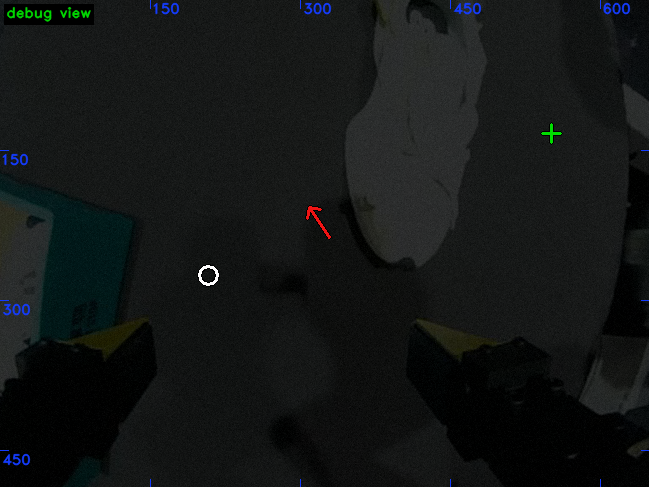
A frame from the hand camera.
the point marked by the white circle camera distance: 34.2 cm.
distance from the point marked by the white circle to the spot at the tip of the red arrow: 12.2 cm.
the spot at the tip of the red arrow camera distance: 34.5 cm.
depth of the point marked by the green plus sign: 36.0 cm.
